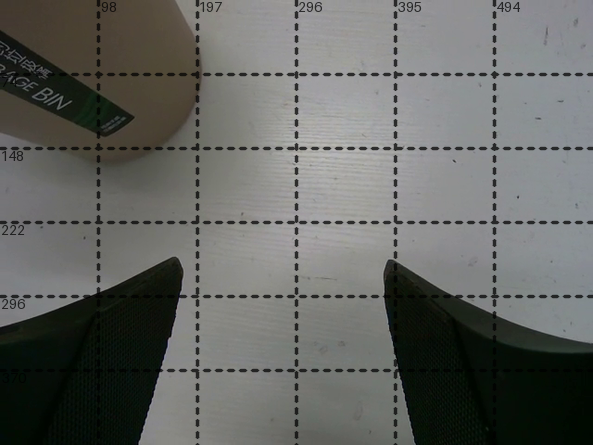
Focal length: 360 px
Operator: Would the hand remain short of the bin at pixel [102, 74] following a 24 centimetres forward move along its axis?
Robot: No.
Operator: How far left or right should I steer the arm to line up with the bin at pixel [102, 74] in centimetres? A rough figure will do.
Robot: Left 11 centimetres.
